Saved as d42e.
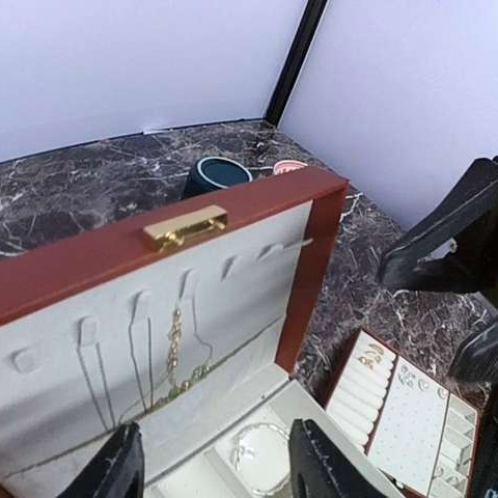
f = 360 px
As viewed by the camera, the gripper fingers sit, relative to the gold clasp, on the right.
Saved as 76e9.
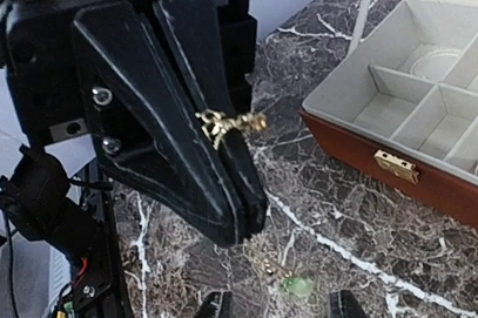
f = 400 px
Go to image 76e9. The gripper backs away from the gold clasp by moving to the left.
